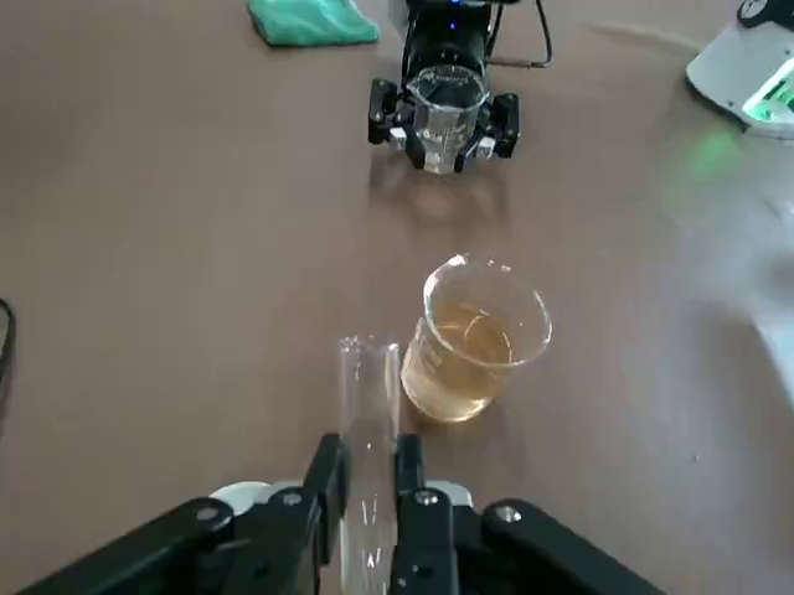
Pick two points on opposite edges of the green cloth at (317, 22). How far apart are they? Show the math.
True size ≈ 15.2 cm
Edge pixels: (254, 22), (374, 22)
Apparent size = 374 − 254 = 120 px
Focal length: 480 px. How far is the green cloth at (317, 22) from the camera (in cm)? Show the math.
Distance from the camera = focal length × true size ÷ apparent size = 480 × 15.2 ÷ 120 = 60.8 cm
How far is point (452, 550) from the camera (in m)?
0.09
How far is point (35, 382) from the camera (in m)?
0.31
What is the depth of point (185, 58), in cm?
52.1
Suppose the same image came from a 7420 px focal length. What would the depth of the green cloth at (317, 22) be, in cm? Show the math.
Distance from the camera = focal length × true size ÷ apparent size = 7420 × 15.2 ÷ 120 = 939.9 cm
